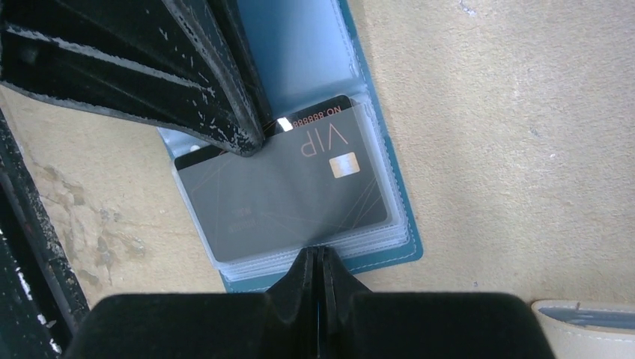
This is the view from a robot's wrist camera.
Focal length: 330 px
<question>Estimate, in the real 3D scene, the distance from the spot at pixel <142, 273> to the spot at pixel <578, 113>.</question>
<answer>~0.227 meters.</answer>
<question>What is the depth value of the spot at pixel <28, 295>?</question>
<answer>~0.204 meters.</answer>
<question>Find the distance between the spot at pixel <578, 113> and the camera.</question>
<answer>~0.125 meters.</answer>
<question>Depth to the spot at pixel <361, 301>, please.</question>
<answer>~0.034 meters.</answer>
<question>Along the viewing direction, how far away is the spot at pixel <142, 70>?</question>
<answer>~0.099 meters.</answer>
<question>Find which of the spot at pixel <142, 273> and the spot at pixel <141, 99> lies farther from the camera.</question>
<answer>The spot at pixel <142, 273>.</answer>
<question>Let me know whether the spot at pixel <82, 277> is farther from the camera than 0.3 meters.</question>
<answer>No.</answer>
